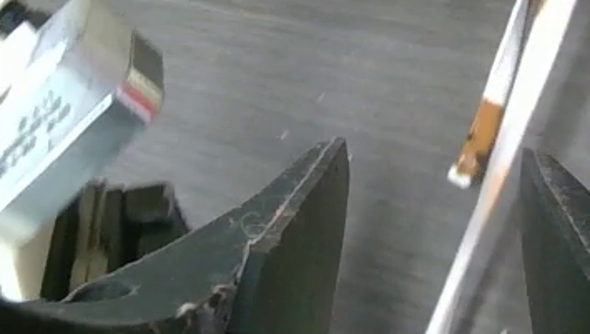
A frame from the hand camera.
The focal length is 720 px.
<question>Is it the case that the point at column 311, row 160 is closer to the camera than the point at column 313, row 143? Return a boolean.</question>
<answer>true</answer>
<question>Is it the case that the point at column 369, row 82 is closer to the camera than the point at column 88, row 143? Return a boolean.</question>
<answer>false</answer>
<question>Is it the case that the point at column 241, row 333 is closer to the camera than the point at column 542, row 210? Return a boolean.</question>
<answer>true</answer>
<question>Straight-line distance, the point at column 542, row 210 to the point at column 50, row 30?</question>
<answer>10.9 cm</answer>
